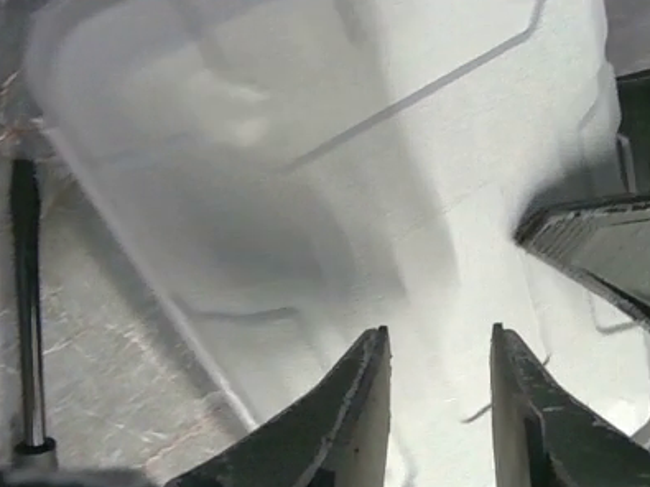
- What distance is the flat pale grey plastic case located at (349, 137) from the camera at? Use inches.
- In this image, the depth of the flat pale grey plastic case located at (349, 137) is roughly 5.6 inches.
- How far is the spot at pixel (190, 175) from me, looking through this camera? Use inches.
- From where the picture was taken, the spot at pixel (190, 175) is about 5.3 inches away.
- Which one's further back, the spot at pixel (443, 352) or the spot at pixel (479, 81)?
- In this photo, of the spot at pixel (443, 352) and the spot at pixel (479, 81), the more distant one is the spot at pixel (443, 352).
- How much is the distance from the flat pale grey plastic case located at (349, 137) to the spot at pixel (647, 84)? Use inches.
- Going straight from the flat pale grey plastic case located at (349, 137) to the spot at pixel (647, 84) covers 4.4 inches.
- depth of the spot at pixel (428, 389)
Use inches.
- The image puts the spot at pixel (428, 389) at a depth of 7.0 inches.
- What is the true 3D distance from the spot at pixel (428, 389) to the spot at pixel (443, 352)? Use inches.
- As the crow flies, the spot at pixel (428, 389) to the spot at pixel (443, 352) is 0.4 inches.
- In this picture, how far from the camera is the spot at pixel (647, 84)? Use inches.
- The camera is separated from the spot at pixel (647, 84) by 7.9 inches.
- How far is the spot at pixel (186, 397) from where the picture was taken? Use inches.
- The z-distance from the camera to the spot at pixel (186, 397) is 8.0 inches.
